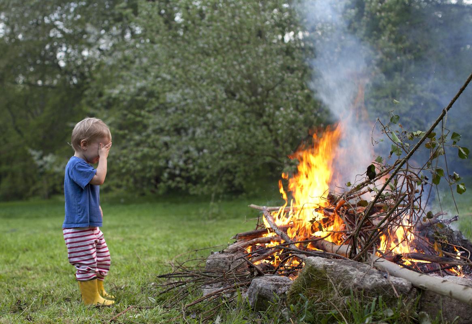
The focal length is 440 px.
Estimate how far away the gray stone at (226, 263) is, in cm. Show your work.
Edge pixels: (205, 262), (246, 263)
Physical span ≈ 33.8 cm
Span in pixels = √((246 - 205)² + (263 - 262)²) = 41 px
Distance from the camera = focal length × physical span / span in pixels = 440 × 33.8 / 41 = 362.7 cm
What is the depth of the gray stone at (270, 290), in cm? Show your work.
Edge pixels: (250, 307), (286, 276)
Physical span ≈ 30.7 cm
Span in pixels = √((286 - 250)² + (307 - 276)²) = 48 px
Distance from the camera = focal length × physical span / span in pixels = 440 × 30.7 / 48 = 281.4 cm
